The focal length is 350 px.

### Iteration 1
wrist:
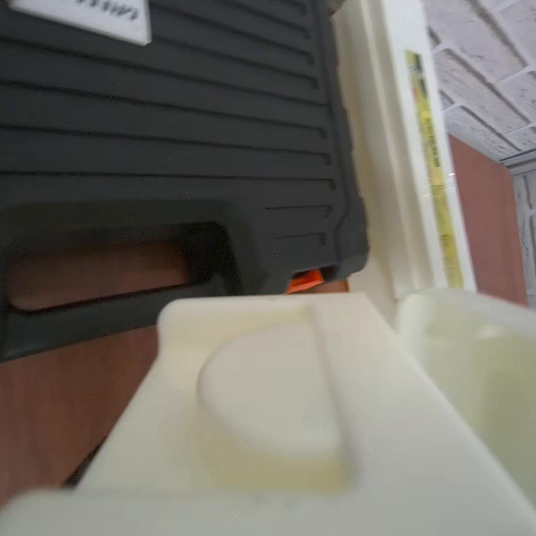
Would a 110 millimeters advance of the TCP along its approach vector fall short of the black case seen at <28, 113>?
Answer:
No
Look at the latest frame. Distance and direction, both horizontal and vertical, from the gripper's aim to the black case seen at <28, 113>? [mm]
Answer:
I'd say 88 millimeters to the left and 68 millimeters up.

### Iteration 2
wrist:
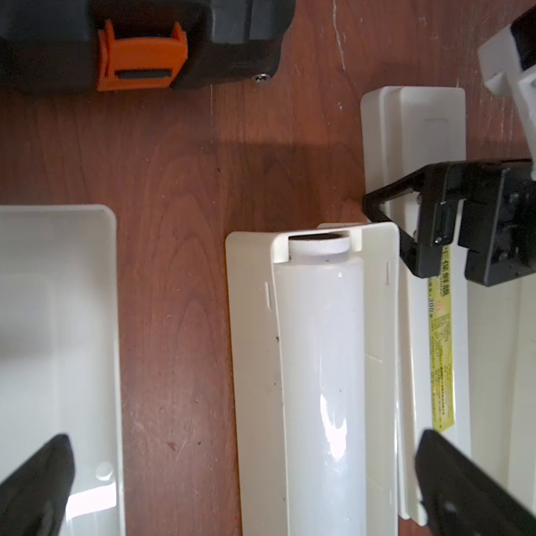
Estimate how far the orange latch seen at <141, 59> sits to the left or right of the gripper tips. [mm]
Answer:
From here, 44 millimeters to the left.

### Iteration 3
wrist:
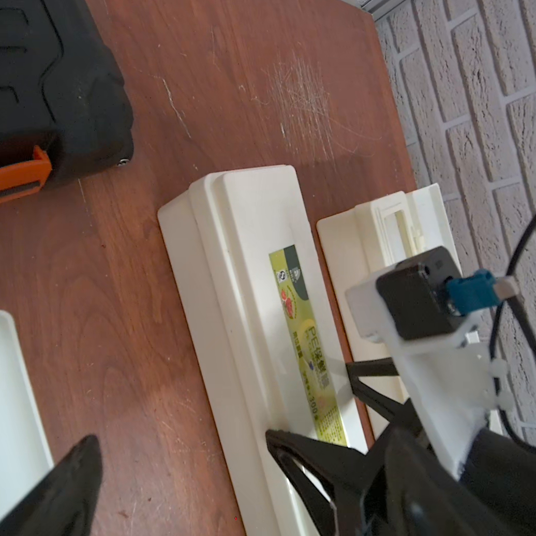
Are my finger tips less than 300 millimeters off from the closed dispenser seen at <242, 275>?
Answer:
Yes
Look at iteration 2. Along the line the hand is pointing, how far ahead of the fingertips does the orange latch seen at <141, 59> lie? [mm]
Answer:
Estimated 95 millimeters.
